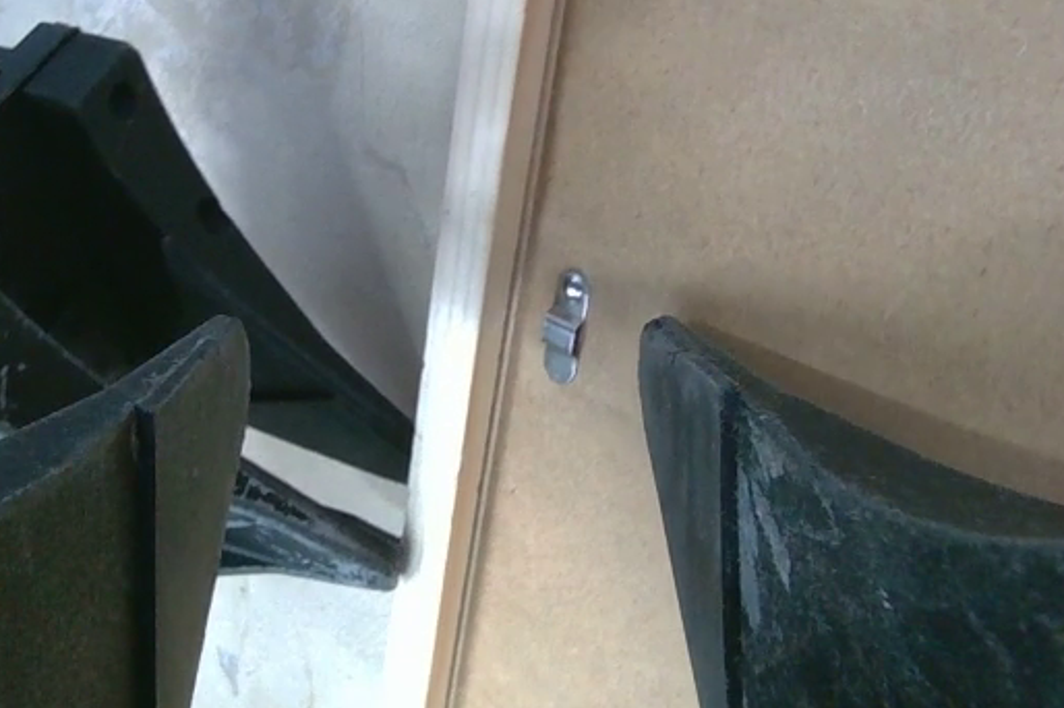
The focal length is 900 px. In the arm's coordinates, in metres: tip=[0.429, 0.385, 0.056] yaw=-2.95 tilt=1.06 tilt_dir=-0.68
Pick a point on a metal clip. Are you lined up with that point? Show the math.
Metal clip: at (562, 332)
Spot straight below the gripper: (567, 305)
Error right in the picture ≈ -0.001 m
Error up in the picture ≈ -0.006 m
Picture right, in the arm's axes = (cos(yaw), sin(yaw)) = (cos(-2.95), sin(-2.95)) = (-0.982, -0.190)
Picture up, in the arm's axes = (-sin(yaw), cos(yaw)) = (0.190, -0.982)
Move = error right * picture right + error up * picture up = -0.001 * (-0.982, -0.190) + (-0.006) * (0.190, -0.982) = (0.000, 0.006) m
New position = tip + move = (0.429, 0.385) + (0.000, 0.006) = (0.429, 0.391) m
Length of the move = sqrt(0.000^2 + 0.006^2) = 0.006 m
Lined up (within 0.02 m)? 0.006 < 0.02, so yes
